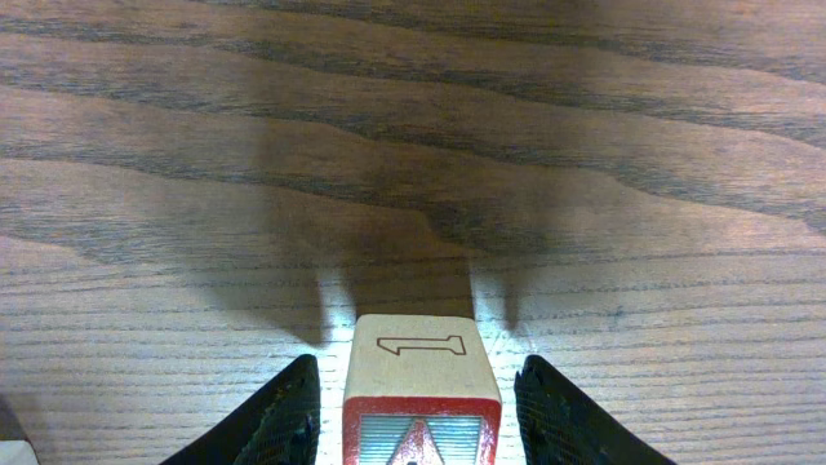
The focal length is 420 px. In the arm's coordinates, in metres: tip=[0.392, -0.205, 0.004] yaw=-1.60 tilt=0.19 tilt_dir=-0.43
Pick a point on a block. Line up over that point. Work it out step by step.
Block: pixel (422, 401)
Going straight down, the gripper lands at: (411, 381)
Error right in the picture ≈ 0.001 m
Error up in the picture ≈ 0.009 m (as if seen from straight overhead; perspective puts the point's pixel below the landing spot)
Picture right, in the arm's axes = (cos(yaw), sin(yaw)) = (cos(-1.60), sin(-1.60)) = (-0.029, -1.000)
Picture up, in the arm's axes = (-sin(yaw), cos(yaw)) = (1.000, -0.029)
Move = error right × picture right + error up × picture up = 0.001 × (-0.029, -1.000) + 0.009 × (1.000, -0.029) = (0.009, -0.001) m
New position = tip + move = (0.392, -0.205) + (0.009, -0.001) = (0.401, -0.206) m
Distance to move = √(0.009² + (-0.001)²) = 0.009 m
Already lined up (within 0.02 m)? 0.009 < 0.02, so yes
